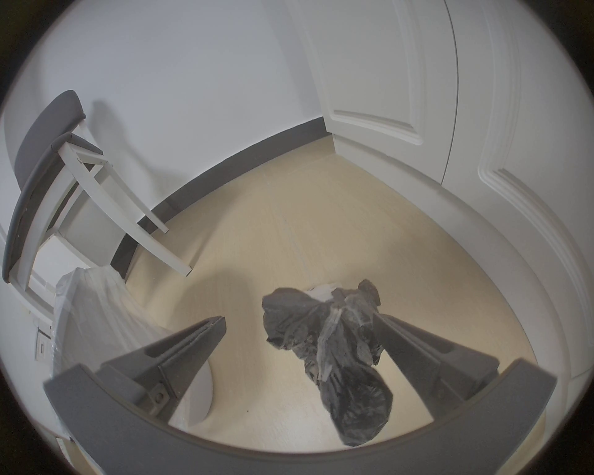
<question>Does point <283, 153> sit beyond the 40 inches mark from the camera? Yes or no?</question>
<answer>No.</answer>
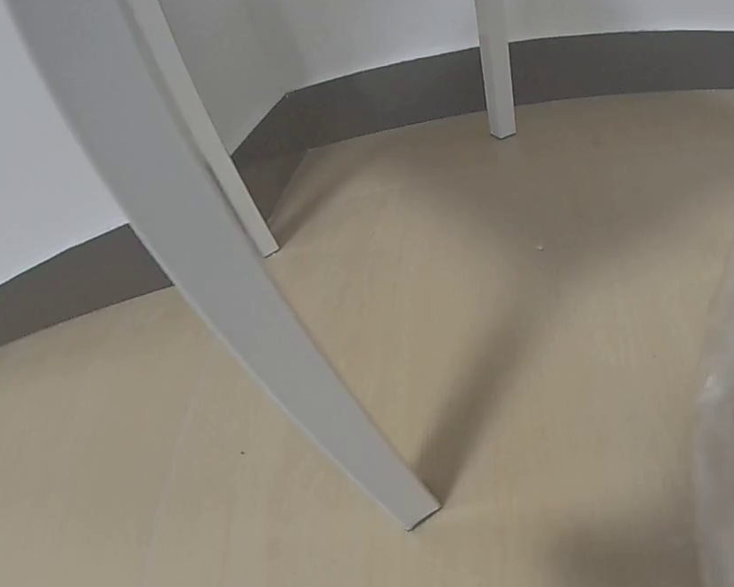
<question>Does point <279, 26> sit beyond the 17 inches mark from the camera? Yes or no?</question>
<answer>Yes.</answer>
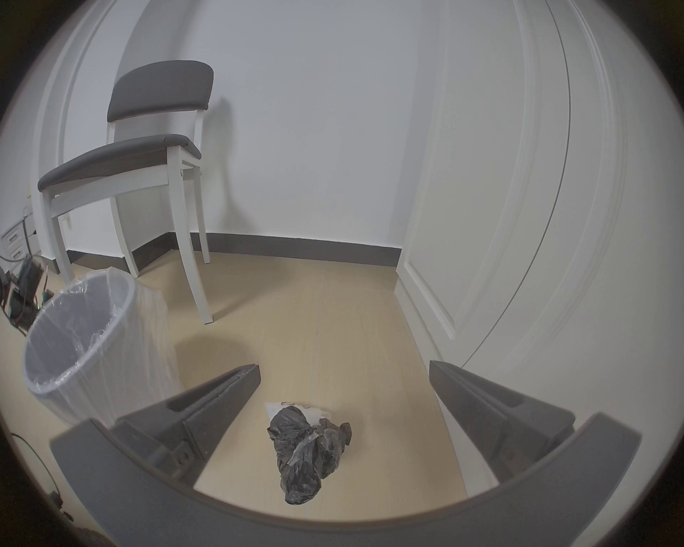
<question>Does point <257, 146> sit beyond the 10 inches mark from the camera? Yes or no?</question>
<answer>Yes.</answer>
